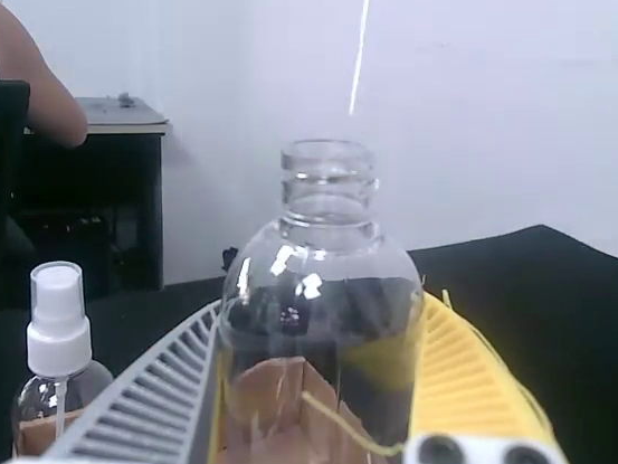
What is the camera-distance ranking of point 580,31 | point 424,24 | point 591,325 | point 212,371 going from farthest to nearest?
point 424,24
point 580,31
point 591,325
point 212,371

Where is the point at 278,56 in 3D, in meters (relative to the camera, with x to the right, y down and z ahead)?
(-0.082, -0.480, 1.377)

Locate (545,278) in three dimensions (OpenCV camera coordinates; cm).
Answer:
(25.4, 5.0, 54.8)

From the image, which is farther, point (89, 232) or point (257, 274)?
point (89, 232)

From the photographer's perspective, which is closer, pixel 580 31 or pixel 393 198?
pixel 580 31

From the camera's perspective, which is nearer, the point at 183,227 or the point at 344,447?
the point at 344,447

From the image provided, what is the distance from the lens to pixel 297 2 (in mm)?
1275

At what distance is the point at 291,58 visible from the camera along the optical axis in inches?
52.33

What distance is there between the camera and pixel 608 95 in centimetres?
65.7

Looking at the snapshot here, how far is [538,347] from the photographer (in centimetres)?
46.3

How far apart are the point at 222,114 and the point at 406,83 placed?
0.815 metres

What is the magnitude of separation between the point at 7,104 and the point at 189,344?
0.703 m

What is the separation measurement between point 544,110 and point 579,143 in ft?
0.239

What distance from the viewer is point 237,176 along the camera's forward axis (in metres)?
1.716

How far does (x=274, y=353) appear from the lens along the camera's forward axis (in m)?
0.100

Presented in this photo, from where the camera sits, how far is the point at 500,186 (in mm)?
820

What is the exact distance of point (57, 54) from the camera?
161.0 cm

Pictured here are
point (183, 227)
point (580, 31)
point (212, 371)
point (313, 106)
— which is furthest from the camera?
point (183, 227)

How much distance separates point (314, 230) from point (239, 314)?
2.3 centimetres

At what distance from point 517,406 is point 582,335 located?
0.459 meters

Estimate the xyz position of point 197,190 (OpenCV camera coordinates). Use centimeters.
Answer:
(-37.7, -14.0, 171.5)

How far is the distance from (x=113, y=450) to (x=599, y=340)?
506 mm

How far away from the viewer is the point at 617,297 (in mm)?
554
